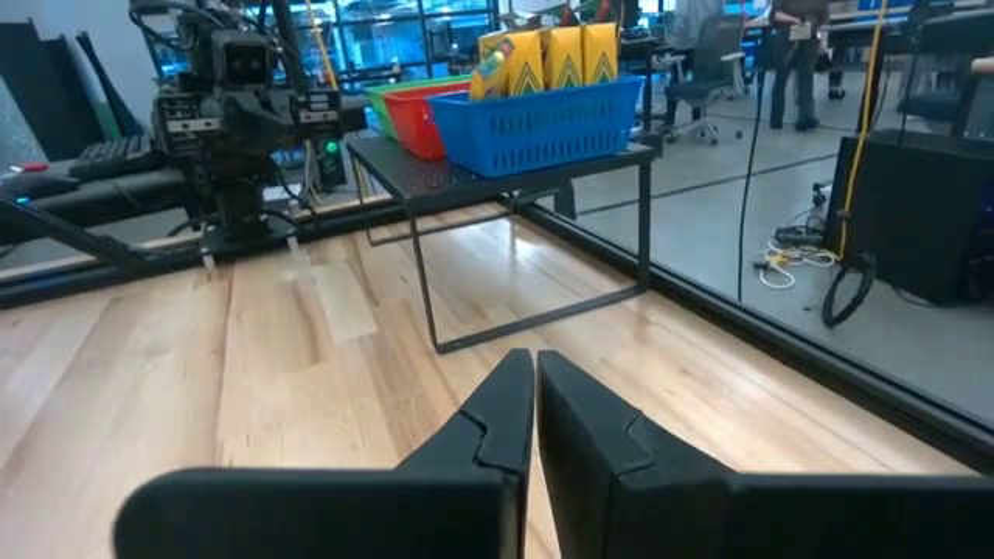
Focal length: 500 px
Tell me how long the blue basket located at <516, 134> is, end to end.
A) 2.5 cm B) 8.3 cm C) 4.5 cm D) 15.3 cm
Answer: D)
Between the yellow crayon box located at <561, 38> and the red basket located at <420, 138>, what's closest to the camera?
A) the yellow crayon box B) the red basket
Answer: A)
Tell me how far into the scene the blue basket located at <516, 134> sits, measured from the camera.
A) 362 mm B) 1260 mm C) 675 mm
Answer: A)
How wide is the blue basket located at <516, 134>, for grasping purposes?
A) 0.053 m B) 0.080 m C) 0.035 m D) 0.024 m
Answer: A)
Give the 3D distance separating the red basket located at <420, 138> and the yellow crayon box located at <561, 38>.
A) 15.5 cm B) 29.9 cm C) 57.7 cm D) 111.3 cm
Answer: A)
